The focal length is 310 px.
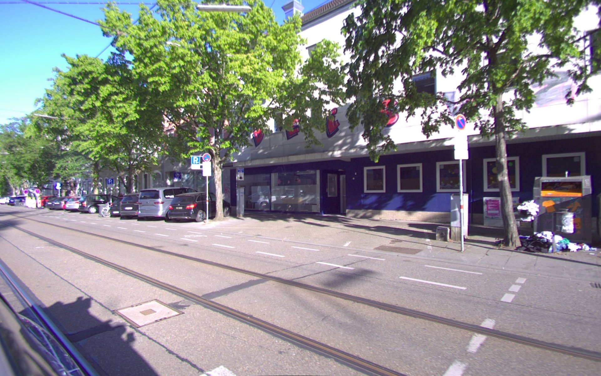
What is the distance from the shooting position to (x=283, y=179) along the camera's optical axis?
2326 centimetres

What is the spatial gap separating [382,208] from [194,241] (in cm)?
915

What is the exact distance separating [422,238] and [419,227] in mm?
2885

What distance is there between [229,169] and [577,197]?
1777cm

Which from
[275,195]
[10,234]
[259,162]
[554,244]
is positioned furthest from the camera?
[275,195]

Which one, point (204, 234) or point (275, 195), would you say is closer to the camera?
point (204, 234)

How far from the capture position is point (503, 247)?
8050mm

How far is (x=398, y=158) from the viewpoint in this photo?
49.0 ft

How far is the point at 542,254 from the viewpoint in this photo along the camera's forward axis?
721cm

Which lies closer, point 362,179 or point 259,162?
point 362,179

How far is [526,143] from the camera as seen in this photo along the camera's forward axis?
11632mm

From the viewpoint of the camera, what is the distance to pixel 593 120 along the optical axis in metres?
10.4

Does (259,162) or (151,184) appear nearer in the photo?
(259,162)

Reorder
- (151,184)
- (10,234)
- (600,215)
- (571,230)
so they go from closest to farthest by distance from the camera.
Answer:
(571,230), (600,215), (10,234), (151,184)

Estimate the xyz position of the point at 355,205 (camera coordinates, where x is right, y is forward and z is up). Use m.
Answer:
(3.14, 16.42, -0.94)

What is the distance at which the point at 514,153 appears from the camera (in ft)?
39.0

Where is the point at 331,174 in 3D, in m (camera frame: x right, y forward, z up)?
(2.12, 18.74, 0.73)

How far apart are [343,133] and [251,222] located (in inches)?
268

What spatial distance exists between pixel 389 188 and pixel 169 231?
34.8ft

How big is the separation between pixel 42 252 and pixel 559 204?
1393 cm

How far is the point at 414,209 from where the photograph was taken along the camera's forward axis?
14.4 metres

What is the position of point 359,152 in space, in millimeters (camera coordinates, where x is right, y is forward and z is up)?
(2953, 14453, 1559)

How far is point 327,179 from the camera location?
60.2 ft
